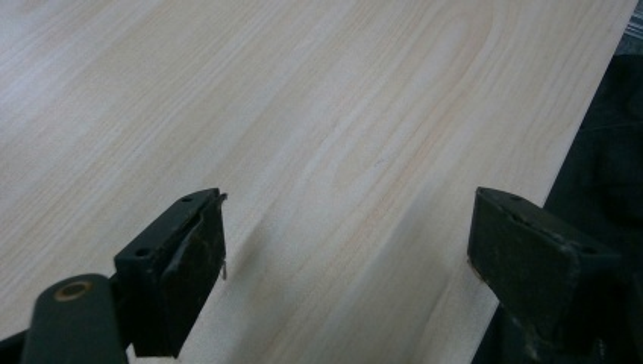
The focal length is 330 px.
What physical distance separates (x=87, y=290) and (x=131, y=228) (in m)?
0.069

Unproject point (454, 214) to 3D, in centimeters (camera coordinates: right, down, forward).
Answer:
(4.9, 1.2, 12.1)

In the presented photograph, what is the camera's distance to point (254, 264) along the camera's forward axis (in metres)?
0.116

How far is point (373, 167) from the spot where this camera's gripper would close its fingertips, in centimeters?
2.2

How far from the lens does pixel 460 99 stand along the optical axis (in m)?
0.137

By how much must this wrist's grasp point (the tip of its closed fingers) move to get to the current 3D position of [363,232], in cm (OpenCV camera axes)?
(0.5, 1.1, 0.6)

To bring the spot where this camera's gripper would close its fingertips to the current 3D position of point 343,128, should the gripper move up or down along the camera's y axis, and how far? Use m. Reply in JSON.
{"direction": "up", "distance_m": 0.029}

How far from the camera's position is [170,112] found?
138mm

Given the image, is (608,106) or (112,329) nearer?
(112,329)

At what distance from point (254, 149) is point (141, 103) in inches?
2.14

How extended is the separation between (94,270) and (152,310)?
72 mm

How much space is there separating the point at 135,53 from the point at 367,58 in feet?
0.345

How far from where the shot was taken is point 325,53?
5.76 inches

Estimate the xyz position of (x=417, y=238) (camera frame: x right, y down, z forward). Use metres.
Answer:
(0.034, 0.020, 0.118)

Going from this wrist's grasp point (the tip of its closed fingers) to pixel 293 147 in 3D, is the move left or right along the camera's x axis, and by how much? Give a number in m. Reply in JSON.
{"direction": "left", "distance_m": 0.021}

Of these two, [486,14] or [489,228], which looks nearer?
[489,228]

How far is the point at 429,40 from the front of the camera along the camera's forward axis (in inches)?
5.81

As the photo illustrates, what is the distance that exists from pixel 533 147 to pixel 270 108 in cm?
10.6

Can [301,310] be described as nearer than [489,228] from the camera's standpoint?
No

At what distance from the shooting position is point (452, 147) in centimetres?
13.0

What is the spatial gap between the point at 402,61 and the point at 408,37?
14 millimetres

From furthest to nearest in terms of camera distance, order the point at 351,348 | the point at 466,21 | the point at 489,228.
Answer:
the point at 466,21 > the point at 351,348 > the point at 489,228

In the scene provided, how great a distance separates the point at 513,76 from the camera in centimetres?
14.0

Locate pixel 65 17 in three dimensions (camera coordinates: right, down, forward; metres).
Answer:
(-0.123, -0.079, 0.157)

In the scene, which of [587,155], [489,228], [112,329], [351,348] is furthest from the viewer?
[587,155]

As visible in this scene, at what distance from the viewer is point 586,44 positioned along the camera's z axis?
0.477 feet

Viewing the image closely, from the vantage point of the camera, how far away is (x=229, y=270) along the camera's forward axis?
0.116 meters
